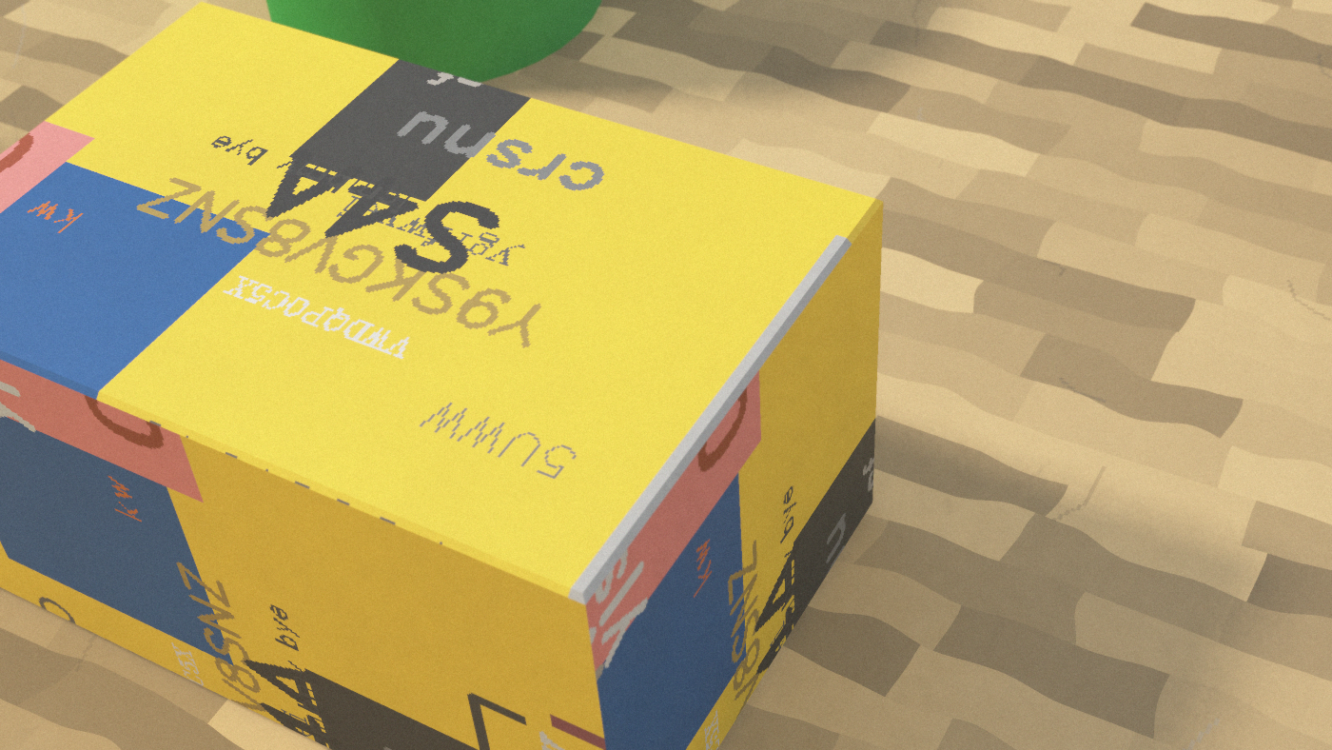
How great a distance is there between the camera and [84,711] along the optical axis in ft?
0.888

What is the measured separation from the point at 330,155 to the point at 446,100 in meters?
0.021

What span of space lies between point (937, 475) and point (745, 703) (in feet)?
0.186

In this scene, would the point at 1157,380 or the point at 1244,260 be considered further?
the point at 1244,260

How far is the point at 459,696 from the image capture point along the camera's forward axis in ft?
0.752

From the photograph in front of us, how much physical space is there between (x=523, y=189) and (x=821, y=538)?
0.071 meters

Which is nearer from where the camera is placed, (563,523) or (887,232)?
(563,523)

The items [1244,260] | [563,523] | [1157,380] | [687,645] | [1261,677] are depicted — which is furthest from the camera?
[1244,260]

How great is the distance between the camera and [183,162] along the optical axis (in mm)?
262

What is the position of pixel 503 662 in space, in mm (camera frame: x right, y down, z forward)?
(-20, 35, 217)

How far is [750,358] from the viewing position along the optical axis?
0.225 metres

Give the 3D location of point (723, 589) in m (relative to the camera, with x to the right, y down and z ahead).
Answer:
(0.008, 0.029, 0.238)

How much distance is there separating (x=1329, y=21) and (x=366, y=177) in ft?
0.764

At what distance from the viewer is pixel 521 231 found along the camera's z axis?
246 mm

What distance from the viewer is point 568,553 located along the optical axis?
203mm

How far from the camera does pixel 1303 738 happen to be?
0.255 metres

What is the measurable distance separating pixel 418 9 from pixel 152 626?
0.158 meters

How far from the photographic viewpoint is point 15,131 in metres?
0.383

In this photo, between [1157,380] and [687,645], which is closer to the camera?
[687,645]

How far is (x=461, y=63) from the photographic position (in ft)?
1.253

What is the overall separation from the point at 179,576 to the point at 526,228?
70mm

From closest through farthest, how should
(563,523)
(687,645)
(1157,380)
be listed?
(563,523)
(687,645)
(1157,380)

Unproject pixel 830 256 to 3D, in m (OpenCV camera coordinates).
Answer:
(0.022, -0.016, 0.238)
